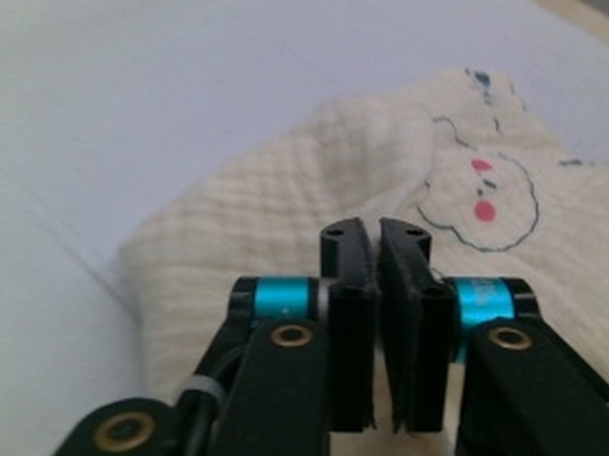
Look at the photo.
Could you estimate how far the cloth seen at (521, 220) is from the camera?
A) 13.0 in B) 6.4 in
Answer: B) 6.4 in
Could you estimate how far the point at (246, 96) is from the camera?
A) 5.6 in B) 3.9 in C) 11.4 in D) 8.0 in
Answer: D) 8.0 in
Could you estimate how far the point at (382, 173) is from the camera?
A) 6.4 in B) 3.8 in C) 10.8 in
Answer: A) 6.4 in
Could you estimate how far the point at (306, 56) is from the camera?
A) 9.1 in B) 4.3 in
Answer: A) 9.1 in
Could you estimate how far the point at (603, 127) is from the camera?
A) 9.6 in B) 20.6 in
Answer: A) 9.6 in
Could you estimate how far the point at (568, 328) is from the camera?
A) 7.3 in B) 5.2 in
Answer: B) 5.2 in
